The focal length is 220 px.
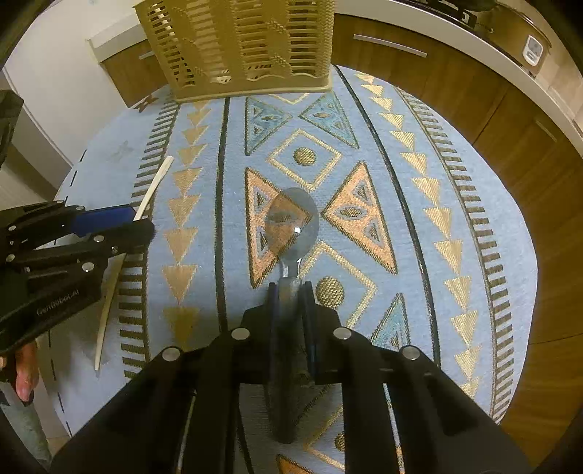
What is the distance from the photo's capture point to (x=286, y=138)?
176 mm

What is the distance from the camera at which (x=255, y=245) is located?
0.472 feet

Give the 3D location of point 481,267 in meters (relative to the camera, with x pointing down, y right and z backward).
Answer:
(0.023, 0.151, -0.129)

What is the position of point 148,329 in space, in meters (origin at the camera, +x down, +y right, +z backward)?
(0.065, -0.100, -0.125)

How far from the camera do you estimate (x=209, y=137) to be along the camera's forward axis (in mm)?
183

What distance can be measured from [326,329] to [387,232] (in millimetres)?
92

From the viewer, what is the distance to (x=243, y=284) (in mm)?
135

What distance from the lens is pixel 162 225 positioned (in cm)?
15.3

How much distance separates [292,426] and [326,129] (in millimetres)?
225

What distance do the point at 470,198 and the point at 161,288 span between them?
260 millimetres

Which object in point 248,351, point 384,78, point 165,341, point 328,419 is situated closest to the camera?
point 248,351

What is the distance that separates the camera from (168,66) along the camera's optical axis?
16.2 centimetres

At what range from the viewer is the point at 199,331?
125mm

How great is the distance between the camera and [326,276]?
0.442 ft

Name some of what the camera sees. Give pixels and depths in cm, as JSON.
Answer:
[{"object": "patterned blue cloth", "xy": [456, 226], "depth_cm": 14.1}, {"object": "metal spoon", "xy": [292, 222], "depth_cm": 14.8}]

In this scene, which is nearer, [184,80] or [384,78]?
[184,80]

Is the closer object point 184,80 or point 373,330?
point 373,330

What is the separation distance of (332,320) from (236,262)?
7.8 cm
